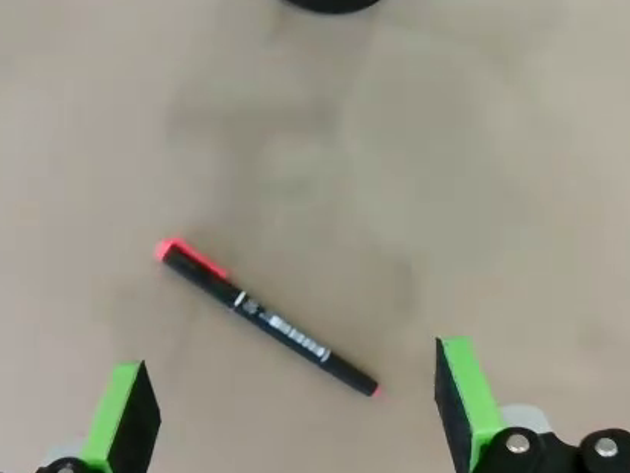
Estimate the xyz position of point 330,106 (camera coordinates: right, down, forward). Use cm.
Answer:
(0.8, -6.6, 27.6)

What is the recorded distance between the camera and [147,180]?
0.274m

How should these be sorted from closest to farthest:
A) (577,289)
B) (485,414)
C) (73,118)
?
(485,414), (73,118), (577,289)

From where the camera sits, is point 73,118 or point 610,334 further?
point 610,334

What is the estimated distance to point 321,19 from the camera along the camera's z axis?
0.891 feet

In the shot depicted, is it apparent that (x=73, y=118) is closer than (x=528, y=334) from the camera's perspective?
Yes

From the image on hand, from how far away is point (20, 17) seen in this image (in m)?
0.262

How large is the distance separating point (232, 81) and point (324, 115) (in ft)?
0.164

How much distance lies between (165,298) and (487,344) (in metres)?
0.175

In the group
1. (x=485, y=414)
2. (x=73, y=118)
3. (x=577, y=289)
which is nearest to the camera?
(x=485, y=414)

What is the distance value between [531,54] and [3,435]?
379 mm

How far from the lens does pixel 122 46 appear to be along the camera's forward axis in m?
0.267

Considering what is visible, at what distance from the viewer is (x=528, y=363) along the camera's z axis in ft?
0.962

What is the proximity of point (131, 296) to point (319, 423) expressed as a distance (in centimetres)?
12.2

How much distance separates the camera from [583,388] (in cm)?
29.7

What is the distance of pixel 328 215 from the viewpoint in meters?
0.280

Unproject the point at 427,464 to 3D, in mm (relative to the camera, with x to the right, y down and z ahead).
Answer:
(66, 131, 296)

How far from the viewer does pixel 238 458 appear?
291 millimetres

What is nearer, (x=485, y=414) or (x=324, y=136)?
(x=485, y=414)

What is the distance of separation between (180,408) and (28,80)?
0.652ft

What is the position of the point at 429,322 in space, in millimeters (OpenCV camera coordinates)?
(61, 46, 288)

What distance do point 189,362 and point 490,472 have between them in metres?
0.217

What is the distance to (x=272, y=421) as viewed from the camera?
28.9 cm
